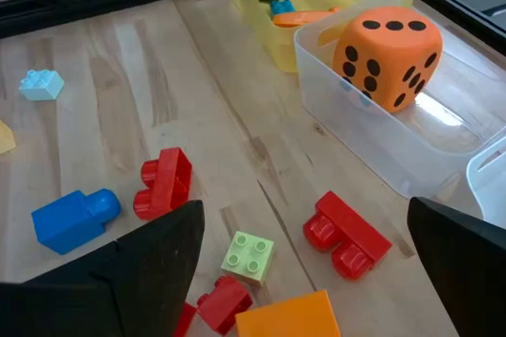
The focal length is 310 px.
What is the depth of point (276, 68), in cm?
39.7
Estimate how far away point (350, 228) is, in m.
0.234
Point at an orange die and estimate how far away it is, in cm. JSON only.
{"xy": [386, 53], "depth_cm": 27.6}
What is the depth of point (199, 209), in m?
0.102
